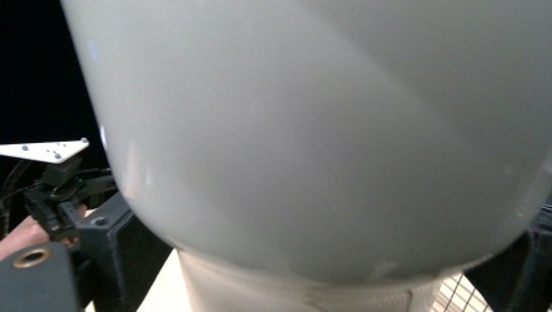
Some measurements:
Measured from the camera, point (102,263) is 6.6 cm away.
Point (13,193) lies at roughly 32.8 cm from the camera.
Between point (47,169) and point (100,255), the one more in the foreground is point (100,255).
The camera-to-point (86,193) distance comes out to 37.7 cm.
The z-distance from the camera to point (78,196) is 36.4 cm.
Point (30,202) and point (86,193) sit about 5.8 cm from each other.
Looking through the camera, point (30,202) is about 33.0 cm away.
